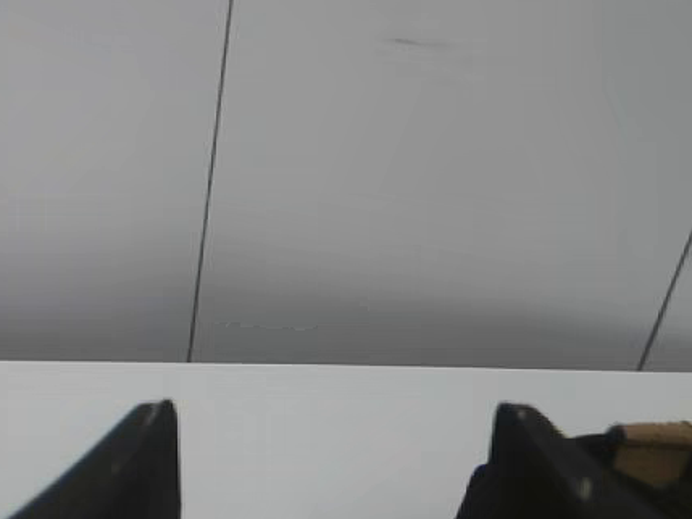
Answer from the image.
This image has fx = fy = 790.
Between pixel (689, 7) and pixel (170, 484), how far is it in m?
0.616 m
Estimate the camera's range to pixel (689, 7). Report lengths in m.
0.610 m
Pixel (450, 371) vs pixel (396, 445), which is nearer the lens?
pixel (396, 445)
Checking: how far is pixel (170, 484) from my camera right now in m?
0.111 m
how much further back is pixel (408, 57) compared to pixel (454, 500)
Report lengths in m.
0.103 m
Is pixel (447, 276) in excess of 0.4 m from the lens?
yes
